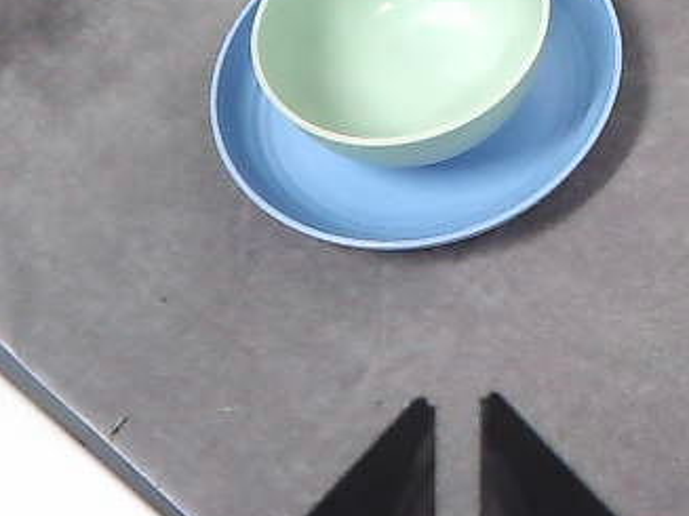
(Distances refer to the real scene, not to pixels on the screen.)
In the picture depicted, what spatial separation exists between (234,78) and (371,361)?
0.161m

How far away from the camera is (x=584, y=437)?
37.0 centimetres

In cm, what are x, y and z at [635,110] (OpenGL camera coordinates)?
(13.6, 6.9, -43.1)

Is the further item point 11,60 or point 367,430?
point 11,60

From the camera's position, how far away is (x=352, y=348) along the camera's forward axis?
0.415m

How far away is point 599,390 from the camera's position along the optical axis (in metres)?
0.376

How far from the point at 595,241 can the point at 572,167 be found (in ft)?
0.111

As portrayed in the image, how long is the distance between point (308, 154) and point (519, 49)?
0.112 m

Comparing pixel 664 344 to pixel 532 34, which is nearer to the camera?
pixel 664 344

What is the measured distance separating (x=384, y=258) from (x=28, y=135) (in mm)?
213

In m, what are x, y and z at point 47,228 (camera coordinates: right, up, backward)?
(-0.145, 0.015, -0.489)

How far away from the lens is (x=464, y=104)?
44.1 cm

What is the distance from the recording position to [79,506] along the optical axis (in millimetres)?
417

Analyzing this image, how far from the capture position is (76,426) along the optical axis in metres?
0.435

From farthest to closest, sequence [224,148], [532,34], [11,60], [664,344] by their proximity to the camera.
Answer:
[11,60]
[224,148]
[532,34]
[664,344]

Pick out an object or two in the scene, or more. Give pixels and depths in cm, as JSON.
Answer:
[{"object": "plate", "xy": [546, 140], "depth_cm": 42.7}, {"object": "bowl", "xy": [401, 30], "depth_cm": 46.8}]

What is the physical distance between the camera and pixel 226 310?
17.38 inches

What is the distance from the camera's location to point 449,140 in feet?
1.269
